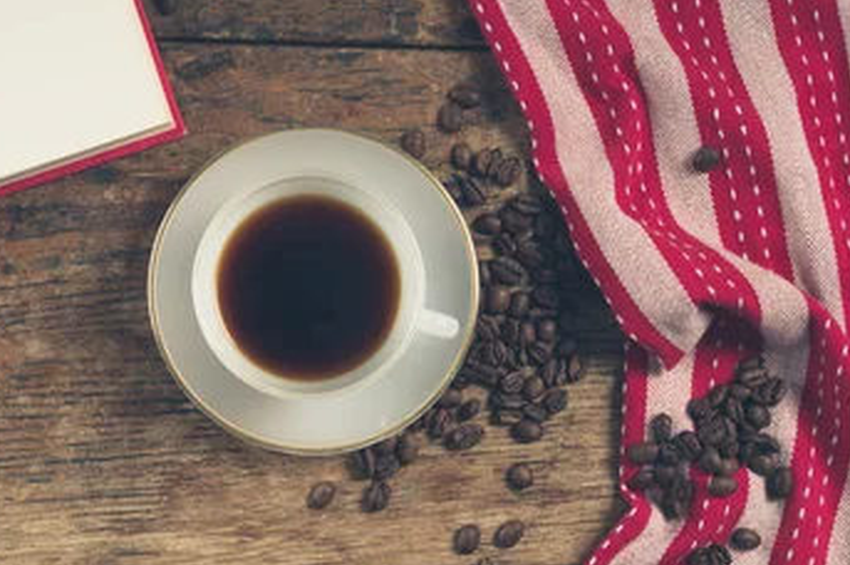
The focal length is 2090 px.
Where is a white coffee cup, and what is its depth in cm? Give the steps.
Pixel: (392, 234)
Endpoints: (194, 266), (459, 323)
Size in pixels = √((459 − 194)² + (323 − 266)²) = 271 px
Actual size ≈ 11.0 cm
Distance = focal length × actual size ÷ size in pixels = 2090 × 11.0 ÷ 271 = 84.8 cm
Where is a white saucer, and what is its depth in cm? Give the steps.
Pixel: (358, 400)
Endpoints: (278, 449), (355, 135)
Size in pixels = √((355 − 278)² + (449 − 135)²) = 323 px
Actual size ≈ 13.3 cm
Distance = focal length × actual size ÷ size in pixels = 2090 × 13.3 ÷ 323 = 86.1 cm
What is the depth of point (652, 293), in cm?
85.8
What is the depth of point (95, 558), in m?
0.887
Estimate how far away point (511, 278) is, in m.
0.876
